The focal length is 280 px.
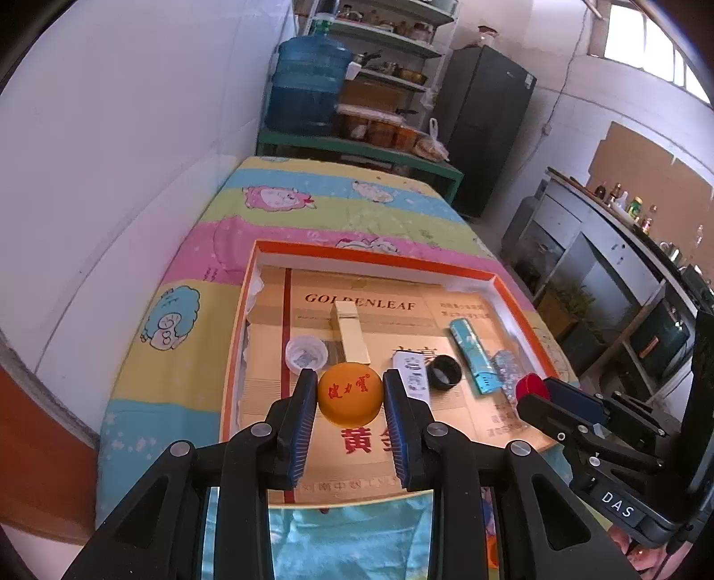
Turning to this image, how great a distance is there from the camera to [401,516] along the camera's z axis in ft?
0.454

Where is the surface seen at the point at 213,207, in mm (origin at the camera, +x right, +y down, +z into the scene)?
(-208, -149, 357)

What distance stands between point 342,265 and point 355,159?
1531mm

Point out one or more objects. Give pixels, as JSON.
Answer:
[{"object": "clear plastic cup", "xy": [306, 353]}]

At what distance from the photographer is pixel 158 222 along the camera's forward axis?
8.48 inches

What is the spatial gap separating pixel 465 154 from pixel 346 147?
137.6 cm

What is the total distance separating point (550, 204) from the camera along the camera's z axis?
3.635 ft

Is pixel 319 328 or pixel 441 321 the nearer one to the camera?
pixel 319 328

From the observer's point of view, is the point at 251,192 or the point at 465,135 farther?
the point at 465,135

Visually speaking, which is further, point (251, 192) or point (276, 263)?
point (251, 192)

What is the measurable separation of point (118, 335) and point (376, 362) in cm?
21.3

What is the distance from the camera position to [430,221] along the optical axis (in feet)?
1.612

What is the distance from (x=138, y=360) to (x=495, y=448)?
23.2 centimetres

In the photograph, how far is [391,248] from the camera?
14.38 inches

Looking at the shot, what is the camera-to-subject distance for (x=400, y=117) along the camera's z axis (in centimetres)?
87.5

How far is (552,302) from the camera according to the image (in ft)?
3.669

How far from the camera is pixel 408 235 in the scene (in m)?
0.414

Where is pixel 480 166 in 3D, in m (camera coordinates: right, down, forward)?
(1.026, -1.119, 1.810)
